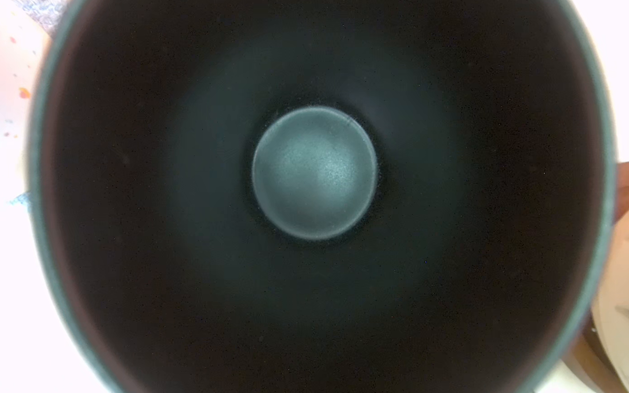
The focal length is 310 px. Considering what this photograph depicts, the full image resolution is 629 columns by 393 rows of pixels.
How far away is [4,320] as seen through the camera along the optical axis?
0.464 ft

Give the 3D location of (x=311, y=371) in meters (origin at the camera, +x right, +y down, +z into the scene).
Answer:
(-0.001, 0.032, 0.061)

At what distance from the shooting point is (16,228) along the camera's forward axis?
0.476 feet

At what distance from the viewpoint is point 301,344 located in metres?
0.069

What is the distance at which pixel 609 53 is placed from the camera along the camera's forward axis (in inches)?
6.54

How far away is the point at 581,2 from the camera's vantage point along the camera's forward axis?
0.169 metres

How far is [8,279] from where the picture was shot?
143 mm

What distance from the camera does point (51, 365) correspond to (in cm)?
14.1

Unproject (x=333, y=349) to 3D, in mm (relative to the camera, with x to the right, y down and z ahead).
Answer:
(4, 31, 68)

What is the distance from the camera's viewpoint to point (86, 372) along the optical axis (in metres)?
0.141

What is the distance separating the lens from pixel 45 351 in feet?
0.462
